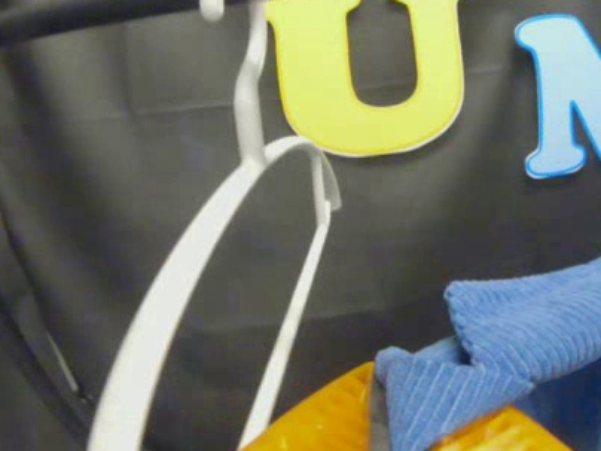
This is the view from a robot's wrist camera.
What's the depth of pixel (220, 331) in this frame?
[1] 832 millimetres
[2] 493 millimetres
1
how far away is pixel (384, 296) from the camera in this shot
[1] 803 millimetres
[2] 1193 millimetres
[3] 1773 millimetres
1
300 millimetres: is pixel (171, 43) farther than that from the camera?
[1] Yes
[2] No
1
